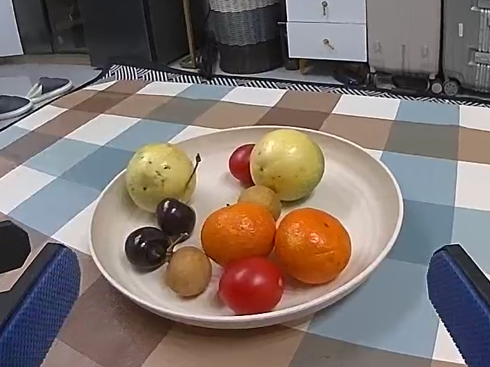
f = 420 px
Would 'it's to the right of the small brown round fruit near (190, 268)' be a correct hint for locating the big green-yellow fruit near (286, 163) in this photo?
yes
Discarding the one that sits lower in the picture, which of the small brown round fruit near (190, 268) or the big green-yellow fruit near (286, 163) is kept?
the big green-yellow fruit
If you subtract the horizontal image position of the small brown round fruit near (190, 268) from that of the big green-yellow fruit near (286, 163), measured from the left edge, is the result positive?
yes
